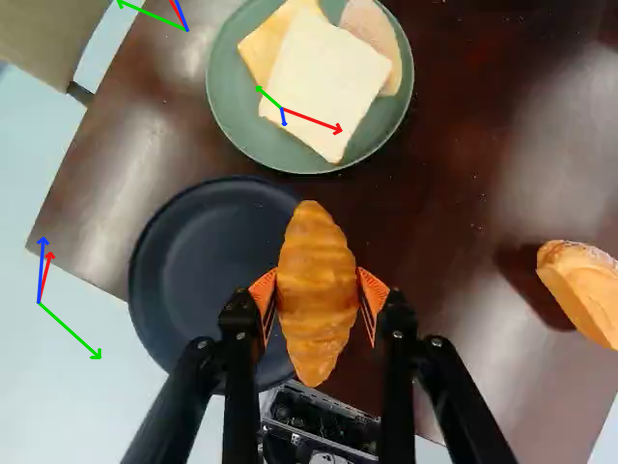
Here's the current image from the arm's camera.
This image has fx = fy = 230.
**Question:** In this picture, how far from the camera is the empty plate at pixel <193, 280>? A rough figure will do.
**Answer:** around 11 in

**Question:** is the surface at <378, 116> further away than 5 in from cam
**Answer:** yes

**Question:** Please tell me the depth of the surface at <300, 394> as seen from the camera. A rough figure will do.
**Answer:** around 38 in

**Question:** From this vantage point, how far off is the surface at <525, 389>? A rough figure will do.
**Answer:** around 11 in

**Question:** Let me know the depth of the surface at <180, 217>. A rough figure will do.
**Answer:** around 11 in

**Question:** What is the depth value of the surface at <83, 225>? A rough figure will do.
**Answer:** around 12 in

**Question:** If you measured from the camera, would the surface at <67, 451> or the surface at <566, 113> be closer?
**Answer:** the surface at <566, 113>

